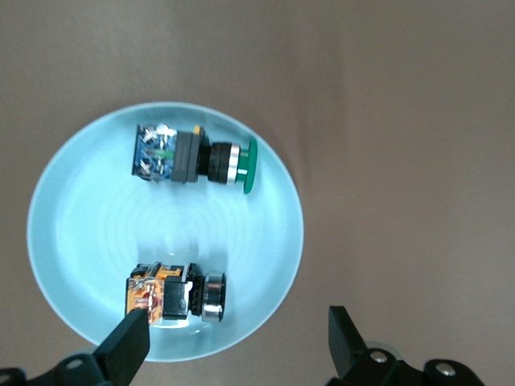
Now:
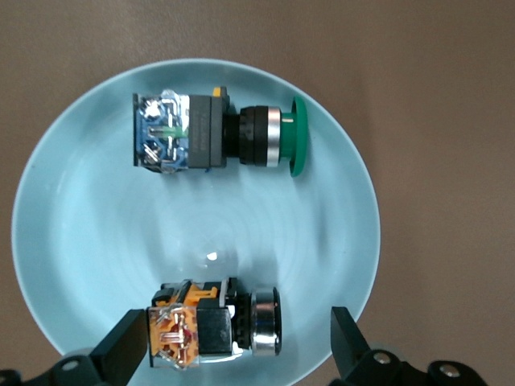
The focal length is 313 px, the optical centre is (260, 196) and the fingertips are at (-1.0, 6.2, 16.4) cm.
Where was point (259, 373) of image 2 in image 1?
[205, 337]
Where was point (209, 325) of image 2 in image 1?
[172, 294]
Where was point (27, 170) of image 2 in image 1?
[49, 168]
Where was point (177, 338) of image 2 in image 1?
[147, 302]
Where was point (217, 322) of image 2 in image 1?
[178, 292]
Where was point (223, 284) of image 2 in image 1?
[185, 267]
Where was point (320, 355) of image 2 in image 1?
[252, 326]
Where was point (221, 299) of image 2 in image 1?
[183, 277]
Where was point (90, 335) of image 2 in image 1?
[77, 299]
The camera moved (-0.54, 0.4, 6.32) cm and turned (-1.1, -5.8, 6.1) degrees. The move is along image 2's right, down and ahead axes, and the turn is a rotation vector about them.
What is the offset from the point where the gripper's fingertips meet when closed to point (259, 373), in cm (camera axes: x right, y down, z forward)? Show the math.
Same point in image 1: (205, 337)
Lens distortion: small
With the camera's turn undone = (205, 337) rotated by (1.1, 5.8, -6.1) degrees = (252, 332)
Parallax in y = 332 - 373 = -41 px
Pixels from centre = 332 - 196 = 136 px
Depth = (focal length · move down - pixels from centre · move ahead) / parallax = (313 · 0.4 - 136 · 6.32) / (-41) = (125.2 - 859.52) / (-41) = -734.32 / (-41) = 17.9 cm
Right of the camera = (x - centre x) · depth / focal length = (259 - 260) · 17.9 / 313 = -0.1 cm
Down from the camera = (y - centre y) · depth / focal length = (373 - 196) · 17.9 / 313 = 10.1 cm
Offset = (right, down, depth) - fingertips = (-0.1, 10.1, 17.9) - (-1.0, 6.2, 16.4) = (0.9, 3.9, 1.5) cm
Would closing now pinch that exact spot? no
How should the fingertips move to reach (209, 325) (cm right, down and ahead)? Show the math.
Same point in image 1: (172, 294)
Lens distortion: small
With the camera's turn undone = (172, 294) rotated by (1.1, 5.8, -6.1) degrees = (216, 292)
Parallax in y = 292 - 325 = -33 px
Pixels from centre = 292 - 196 = 96 px
Depth = (focal length · move down - pixels from centre · move ahead) / parallax = (313 · 0.4 - 96 · 6.32) / (-33) = (125.2 - 606.72) / (-33) = -481.52 / (-33) = 14.6 cm
Right of the camera = (x - centre x) · depth / focal length = (209 - 260) · 14.6 / 313 = -2.4 cm
Down from the camera = (y - centre y) · depth / focal length = (325 - 196) · 14.6 / 313 = 6.0 cm
Offset = (right, down, depth) - fingertips = (-2.4, 6.0, 14.6) - (-1.0, 6.2, 16.4) = (-1.4, -0.2, -1.8) cm
Would closing now pinch that exact spot? yes
